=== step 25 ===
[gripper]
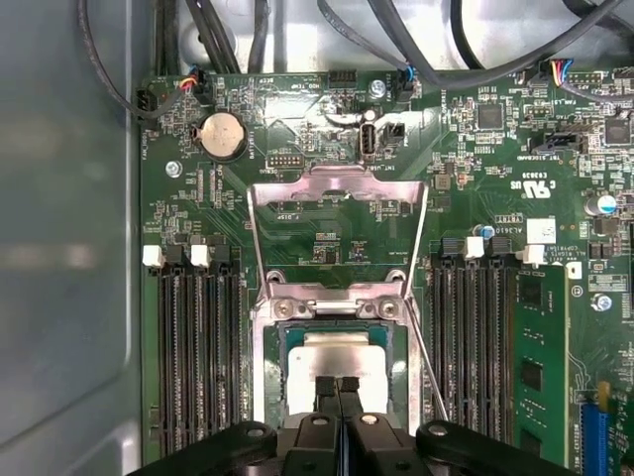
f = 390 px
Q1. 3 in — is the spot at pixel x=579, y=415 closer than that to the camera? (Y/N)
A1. N

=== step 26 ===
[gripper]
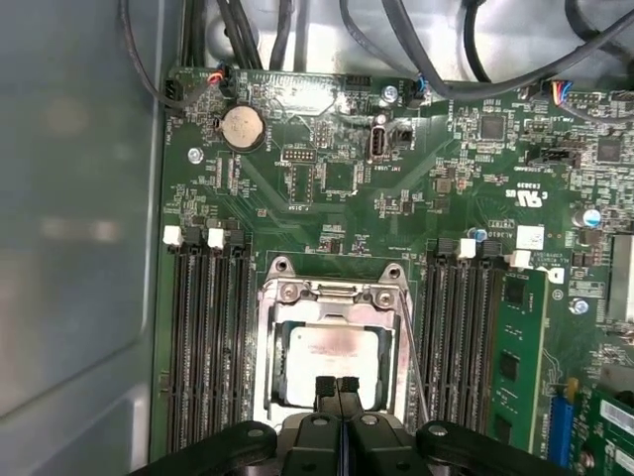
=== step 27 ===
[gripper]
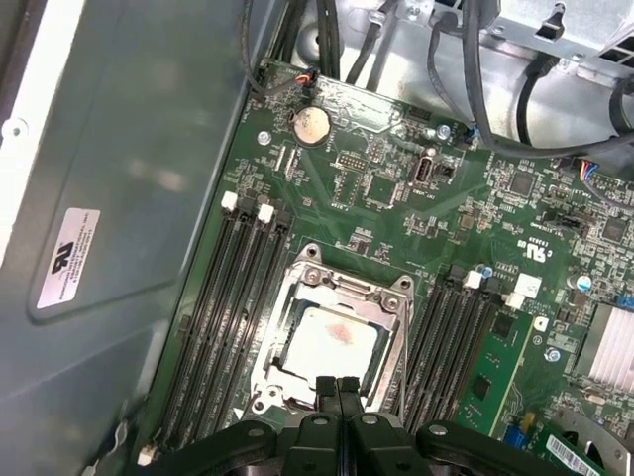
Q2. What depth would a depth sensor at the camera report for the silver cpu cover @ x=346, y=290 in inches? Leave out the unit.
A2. 8.5

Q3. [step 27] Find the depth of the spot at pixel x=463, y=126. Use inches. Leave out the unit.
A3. 8.7

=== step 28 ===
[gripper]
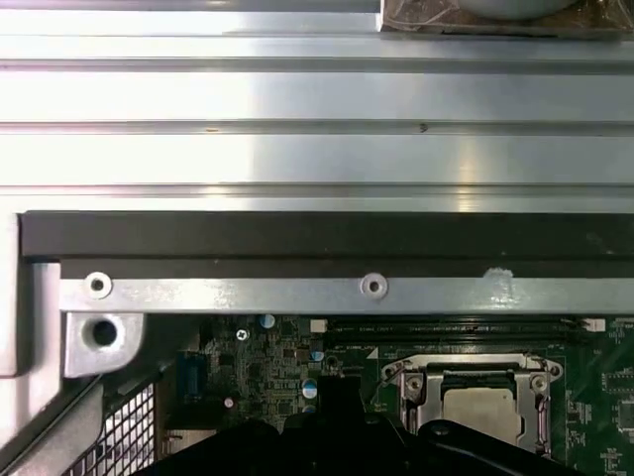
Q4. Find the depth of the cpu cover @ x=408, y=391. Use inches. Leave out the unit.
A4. 8.5

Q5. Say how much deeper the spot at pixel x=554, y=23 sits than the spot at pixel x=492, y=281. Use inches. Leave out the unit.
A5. 6.6

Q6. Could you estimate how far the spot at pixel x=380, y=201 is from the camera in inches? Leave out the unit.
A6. 9.9

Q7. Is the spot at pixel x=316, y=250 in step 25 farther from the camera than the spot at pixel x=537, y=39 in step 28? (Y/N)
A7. N

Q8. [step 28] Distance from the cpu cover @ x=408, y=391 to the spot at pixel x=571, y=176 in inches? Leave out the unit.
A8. 6.9

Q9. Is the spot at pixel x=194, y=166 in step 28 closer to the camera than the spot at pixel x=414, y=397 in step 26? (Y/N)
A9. N

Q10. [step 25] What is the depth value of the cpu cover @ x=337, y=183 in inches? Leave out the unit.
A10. 6.9

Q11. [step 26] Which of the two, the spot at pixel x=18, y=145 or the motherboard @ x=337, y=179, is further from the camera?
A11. motherboard @ x=337, y=179

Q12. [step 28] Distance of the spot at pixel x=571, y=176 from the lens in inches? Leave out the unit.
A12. 10.0

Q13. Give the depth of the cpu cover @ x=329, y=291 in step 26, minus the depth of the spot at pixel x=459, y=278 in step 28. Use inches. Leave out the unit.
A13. 4.6

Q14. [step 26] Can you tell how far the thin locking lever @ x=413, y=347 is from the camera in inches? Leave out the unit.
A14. 7.6

